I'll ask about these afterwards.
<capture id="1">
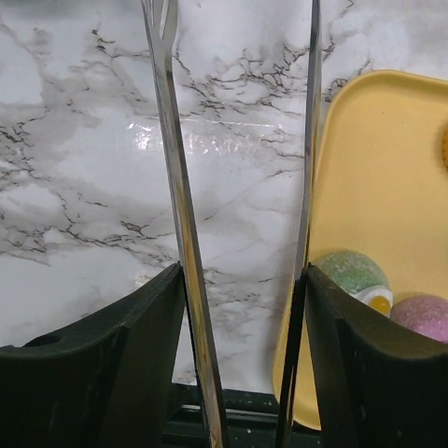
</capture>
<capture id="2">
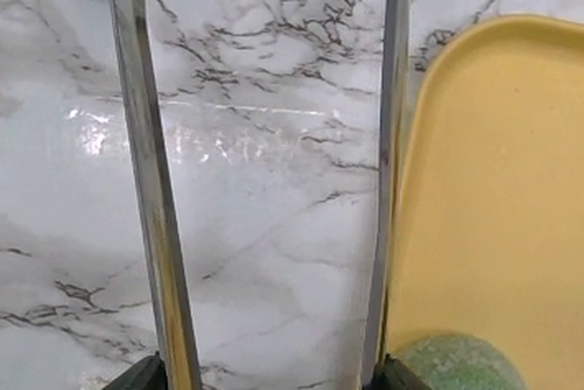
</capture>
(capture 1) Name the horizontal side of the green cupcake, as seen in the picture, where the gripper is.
left
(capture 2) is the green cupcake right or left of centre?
right
